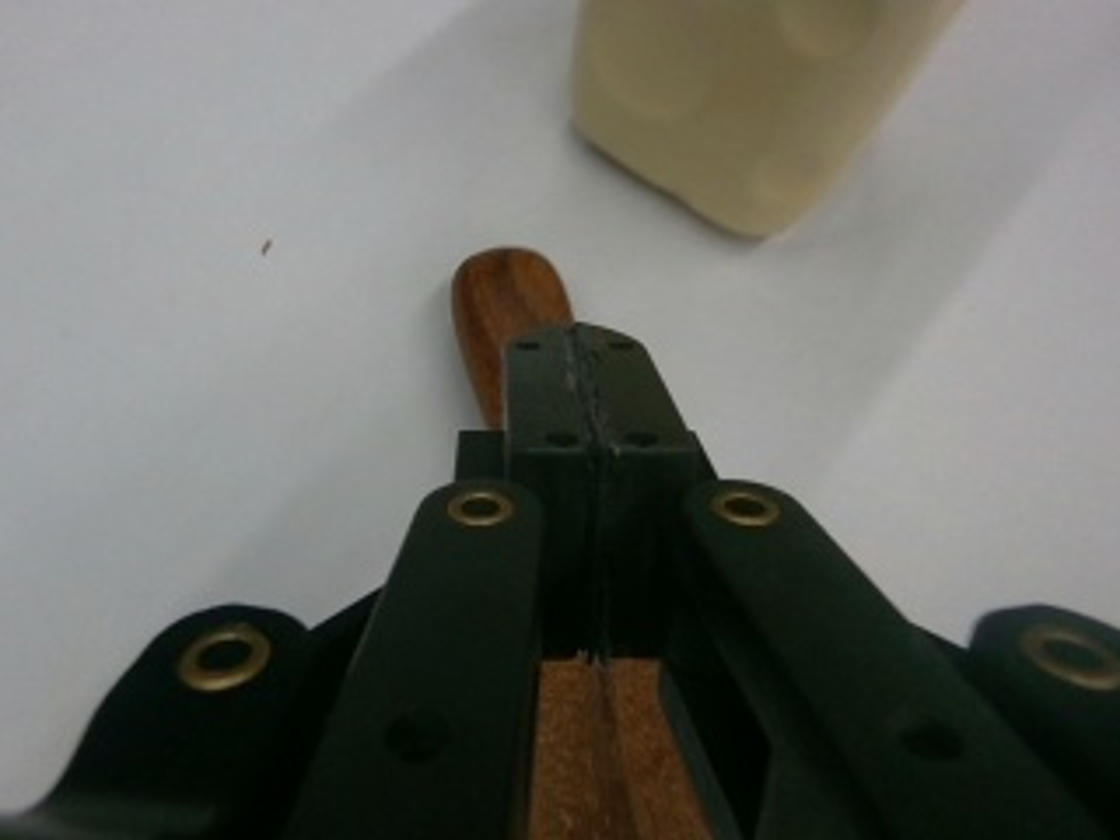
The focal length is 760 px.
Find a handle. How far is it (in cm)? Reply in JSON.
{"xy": [498, 302], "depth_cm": 19.0}
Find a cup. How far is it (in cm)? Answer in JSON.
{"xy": [754, 96], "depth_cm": 17.6}
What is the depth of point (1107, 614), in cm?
19.1
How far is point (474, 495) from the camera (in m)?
0.078
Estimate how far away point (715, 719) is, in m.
0.072
